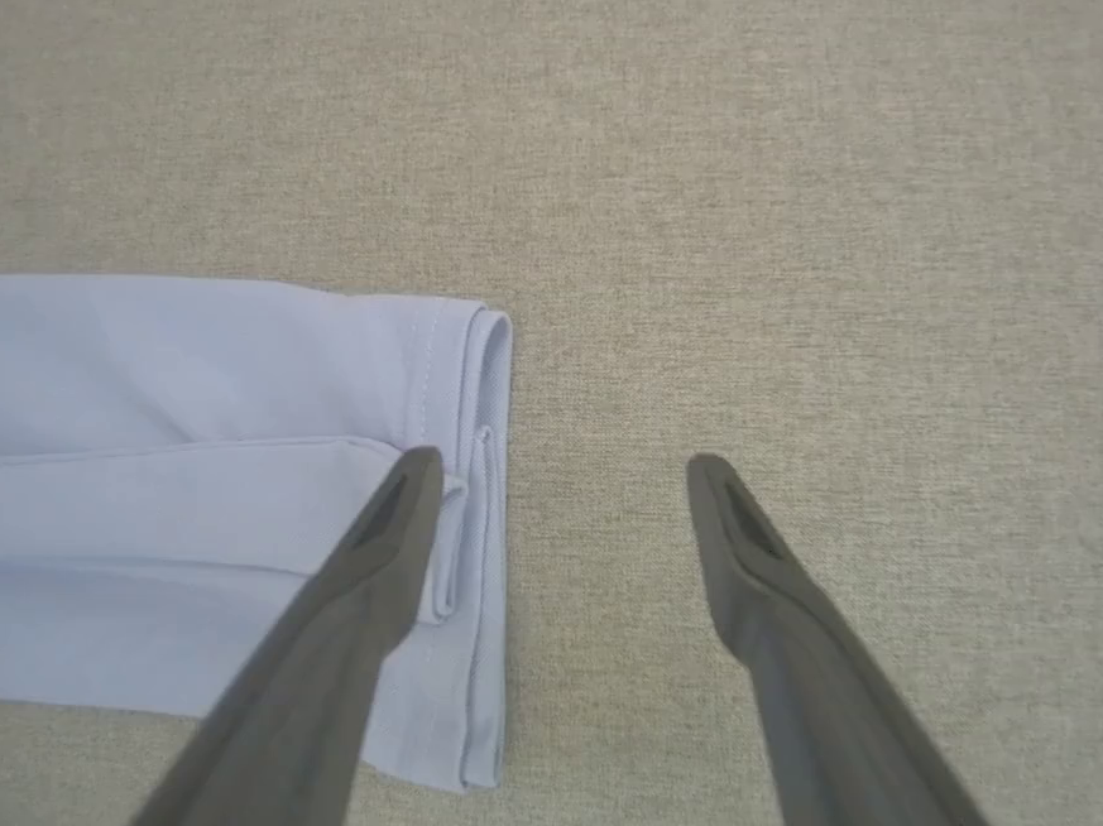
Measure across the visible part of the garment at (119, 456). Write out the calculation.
Actual span ≈ 13.2 cm
Endpoints: (110, 707), (127, 276)
Span in the image = sqrt((127 - 110)^2 + (707 - 276)^2) = 431 px
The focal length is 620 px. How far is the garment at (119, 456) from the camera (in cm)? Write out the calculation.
Distance from the camera = focal length * actual span / span in the image = 620 * 13.2 / 431 = 19.0 cm
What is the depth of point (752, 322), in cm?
18.0
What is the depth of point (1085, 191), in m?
0.18
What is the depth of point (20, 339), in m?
0.20
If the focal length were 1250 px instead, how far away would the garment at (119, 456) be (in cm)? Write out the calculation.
Distance from the camera = focal length * actual span / span in the image = 1250 * 13.2 / 431 = 38.3 cm
